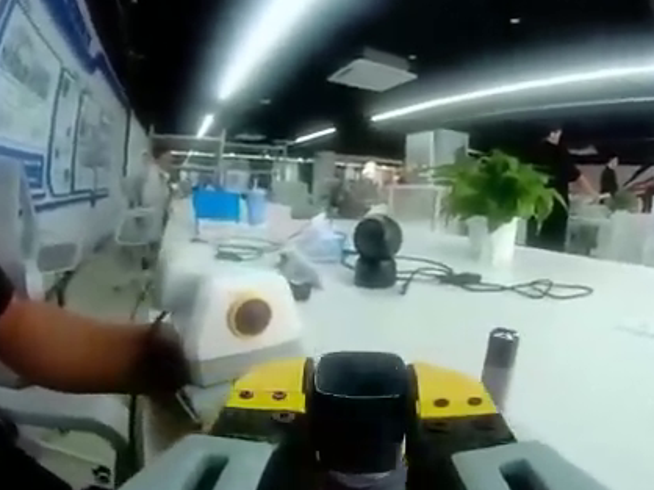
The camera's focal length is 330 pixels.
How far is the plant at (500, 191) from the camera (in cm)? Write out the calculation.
Physical span ≈ 20.1 cm
Endpoints: (491, 151), (507, 222)
Span in the image = √((507 - 491)² + (222 - 151)²) = 73 px
Distance from the camera = focal length × physical span / span in the image = 330 × 20.1 / 73 = 90.9 cm
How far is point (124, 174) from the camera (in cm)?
391.0
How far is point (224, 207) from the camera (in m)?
1.30
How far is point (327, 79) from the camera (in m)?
4.22
